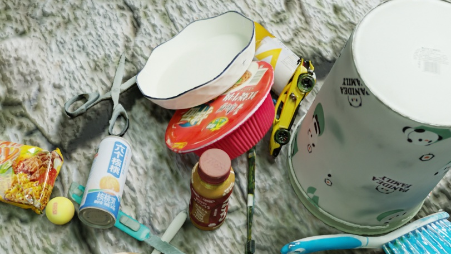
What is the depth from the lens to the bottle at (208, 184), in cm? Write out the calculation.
Edge pixels: (218, 148), (204, 230)
Real size across the line of sight ≈ 11.2 cm
Size in the image = √((218 − 204)² + (230 − 148)²) = 83 px
Focal length ≈ 510 px
Depth = focal length × real size / size in the image = 510 × 11.2 / 83 = 68.8 cm
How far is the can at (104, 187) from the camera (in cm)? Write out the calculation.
Edge pixels: (120, 137), (93, 227)
Real size across the line of sight ≈ 13.7 cm
Size in the image = √((120 − 93)² + (227 − 137)²) = 94 px
Depth = focal length × real size / size in the image = 510 × 13.7 / 94 = 74.3 cm
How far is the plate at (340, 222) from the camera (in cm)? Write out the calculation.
Edge pixels: (287, 146), (411, 219)
Real size across the line of sight ≈ 22.7 cm
Size in the image = √((411 − 287)² + (219 − 146)²) = 144 px
Depth = focal length × real size / size in the image = 510 × 22.7 / 144 = 80.4 cm
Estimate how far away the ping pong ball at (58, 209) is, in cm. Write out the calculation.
Edge pixels: (45, 210), (75, 210)
Real size across the line of sight ≈ 4.3 cm
Size in the image = 75 − 45 = 30 px
Depth = focal length × real size / size in the image = 510 × 4.3 / 30 = 73.1 cm
